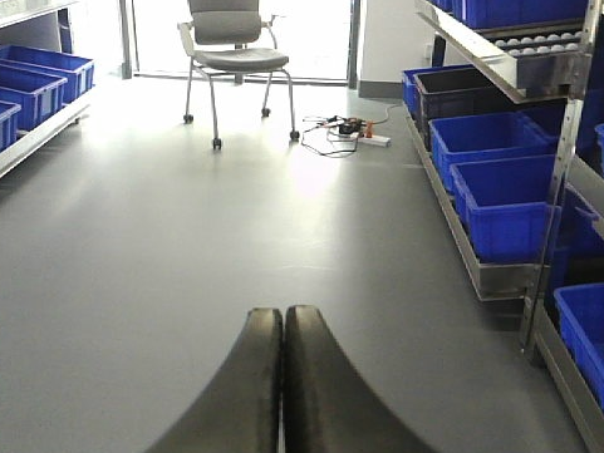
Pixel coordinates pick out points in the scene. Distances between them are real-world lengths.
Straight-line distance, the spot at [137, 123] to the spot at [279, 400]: 3.63 m.
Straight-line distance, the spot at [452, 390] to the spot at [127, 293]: 1.00 m.
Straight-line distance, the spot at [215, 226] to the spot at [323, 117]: 1.60 m.
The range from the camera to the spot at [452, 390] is 1.57 m.
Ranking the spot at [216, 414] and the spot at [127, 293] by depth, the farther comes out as the spot at [127, 293].
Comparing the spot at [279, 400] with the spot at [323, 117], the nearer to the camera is the spot at [279, 400].
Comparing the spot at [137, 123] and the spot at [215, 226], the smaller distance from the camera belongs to the spot at [215, 226].
